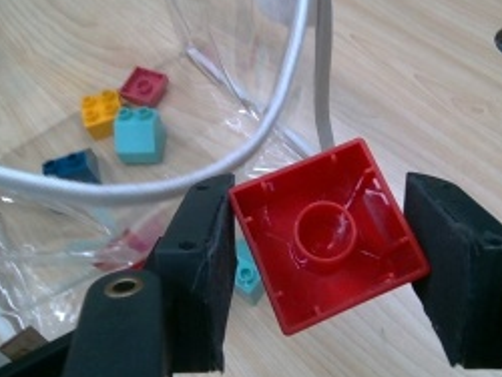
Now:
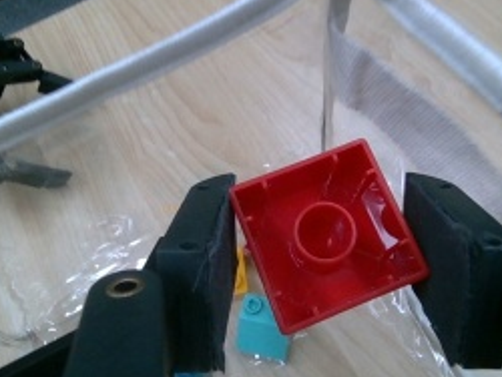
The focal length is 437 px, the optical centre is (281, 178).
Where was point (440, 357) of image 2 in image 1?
[279, 138]
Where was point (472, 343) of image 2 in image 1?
on the gripper
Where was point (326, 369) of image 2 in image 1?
[192, 162]
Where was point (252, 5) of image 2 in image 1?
out of view
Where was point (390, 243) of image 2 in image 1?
moved
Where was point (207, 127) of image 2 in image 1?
[87, 28]
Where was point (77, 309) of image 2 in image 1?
out of view
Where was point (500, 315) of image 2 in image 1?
on the gripper
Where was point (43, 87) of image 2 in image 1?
out of view
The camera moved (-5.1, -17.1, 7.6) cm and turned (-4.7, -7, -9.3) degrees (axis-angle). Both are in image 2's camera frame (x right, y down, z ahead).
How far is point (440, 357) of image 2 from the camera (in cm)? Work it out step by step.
Match in image 1: (279, 138)
Lens distortion: small
With the camera's turn undone = (279, 138) rotated by (4.7, 7, 9.3) degrees = (342, 106)
Parallax in y = 106 - 357 = -251 px
Pixels from centre = 106 - 178 = -72 px
Depth = (focal length * move down - pixels from centre * move ahead) / parallax = (437 * (-17.1) - (-72) * 7.6) / (-251) = (-7472.7 - (-547.2)) / (-251) = -6925.5 / (-251) = 27.6 cm
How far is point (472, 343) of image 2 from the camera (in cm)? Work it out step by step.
Match in image 1: it moves with the camera, so can't triangulate
Depth: about 7.6 cm
